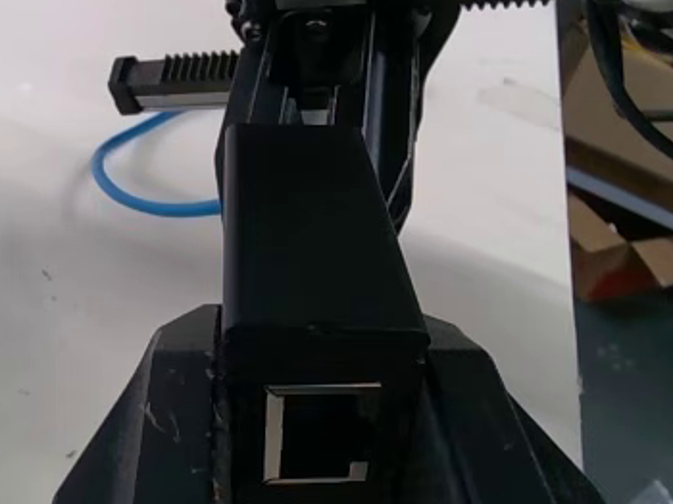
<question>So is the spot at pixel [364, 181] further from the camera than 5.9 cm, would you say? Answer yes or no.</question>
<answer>yes</answer>
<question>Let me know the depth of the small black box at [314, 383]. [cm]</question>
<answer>7.3 cm from the camera.</answer>
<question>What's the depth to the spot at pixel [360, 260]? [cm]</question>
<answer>Its depth is about 8.2 cm.</answer>
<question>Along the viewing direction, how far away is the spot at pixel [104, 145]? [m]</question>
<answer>About 0.339 m from the camera.</answer>
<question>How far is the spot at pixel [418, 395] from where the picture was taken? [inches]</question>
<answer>Depth: 2.9 in.</answer>
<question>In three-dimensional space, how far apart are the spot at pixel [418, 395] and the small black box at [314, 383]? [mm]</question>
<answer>Roughly 10 mm in a straight line.</answer>
